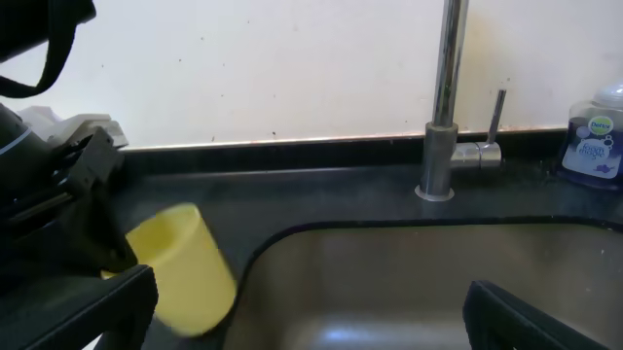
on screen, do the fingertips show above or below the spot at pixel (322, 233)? The fingertips appear below the spot at pixel (322, 233) in the picture.
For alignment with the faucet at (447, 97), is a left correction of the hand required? Nope
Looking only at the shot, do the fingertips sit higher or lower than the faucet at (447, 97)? The fingertips are lower in the shot.
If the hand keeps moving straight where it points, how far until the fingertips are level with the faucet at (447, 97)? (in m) About 0.297m along the axis.
